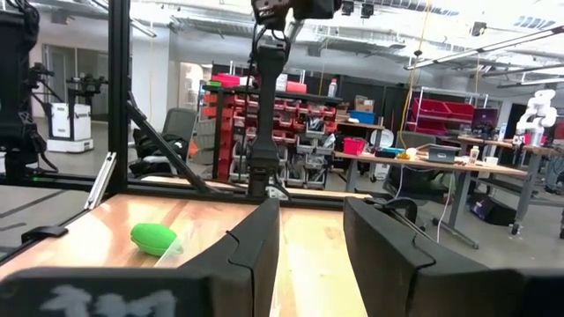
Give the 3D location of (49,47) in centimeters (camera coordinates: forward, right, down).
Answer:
(439.3, -364.4, -175.0)

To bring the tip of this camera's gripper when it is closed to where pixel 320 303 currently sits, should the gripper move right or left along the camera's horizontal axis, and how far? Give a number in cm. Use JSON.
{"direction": "right", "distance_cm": 4.1}

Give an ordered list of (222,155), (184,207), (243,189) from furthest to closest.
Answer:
1. (222,155)
2. (243,189)
3. (184,207)

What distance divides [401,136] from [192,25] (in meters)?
3.842

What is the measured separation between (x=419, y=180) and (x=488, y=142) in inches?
49.50

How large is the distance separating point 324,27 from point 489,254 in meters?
3.846

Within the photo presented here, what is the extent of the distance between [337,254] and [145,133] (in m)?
0.525

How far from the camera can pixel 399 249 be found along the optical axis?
2.55 inches

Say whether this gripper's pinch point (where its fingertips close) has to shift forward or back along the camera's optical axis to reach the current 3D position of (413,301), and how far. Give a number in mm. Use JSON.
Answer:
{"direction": "back", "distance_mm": 51}

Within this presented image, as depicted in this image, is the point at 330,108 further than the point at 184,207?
Yes

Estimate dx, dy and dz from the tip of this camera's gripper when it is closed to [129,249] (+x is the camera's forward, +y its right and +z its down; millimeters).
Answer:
(365, -268, 133)

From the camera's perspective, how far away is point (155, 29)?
15.225 ft

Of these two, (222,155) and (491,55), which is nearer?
(222,155)

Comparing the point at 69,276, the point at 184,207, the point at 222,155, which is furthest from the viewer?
the point at 222,155

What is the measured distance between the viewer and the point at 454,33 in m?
4.416

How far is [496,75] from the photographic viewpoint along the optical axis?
15.888ft

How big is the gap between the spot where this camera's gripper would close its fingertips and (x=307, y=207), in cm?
66.8

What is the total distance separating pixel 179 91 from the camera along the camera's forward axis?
4.825m

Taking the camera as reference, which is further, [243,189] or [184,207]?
[243,189]

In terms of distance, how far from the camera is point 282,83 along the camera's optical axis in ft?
7.333

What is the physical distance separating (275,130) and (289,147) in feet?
0.585

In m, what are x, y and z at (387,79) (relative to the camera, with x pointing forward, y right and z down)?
(4.881, 1.788, -1.369)

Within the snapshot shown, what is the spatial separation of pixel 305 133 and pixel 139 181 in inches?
64.10

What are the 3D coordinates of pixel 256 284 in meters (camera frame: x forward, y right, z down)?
(0.062, -0.006, 0.027)

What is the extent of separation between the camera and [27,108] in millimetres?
690

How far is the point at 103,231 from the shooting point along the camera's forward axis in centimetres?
52.6

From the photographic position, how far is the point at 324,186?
2.421 meters
